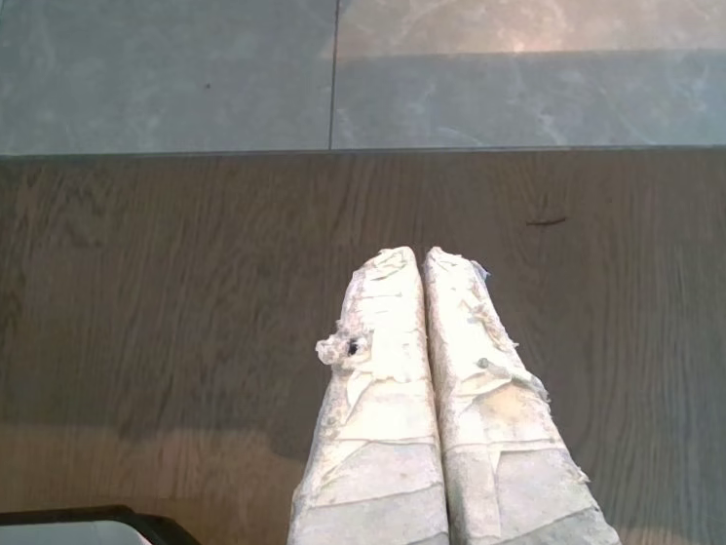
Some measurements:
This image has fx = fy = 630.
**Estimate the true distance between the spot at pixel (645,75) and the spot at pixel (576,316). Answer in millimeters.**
349 mm.

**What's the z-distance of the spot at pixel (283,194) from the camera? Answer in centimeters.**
83.2 cm.

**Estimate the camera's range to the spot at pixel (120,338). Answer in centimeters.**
78.6 cm.

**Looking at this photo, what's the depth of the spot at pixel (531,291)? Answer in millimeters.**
762 mm.

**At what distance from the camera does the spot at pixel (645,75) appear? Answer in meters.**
0.845 m.

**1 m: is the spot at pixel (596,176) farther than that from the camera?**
Nope.

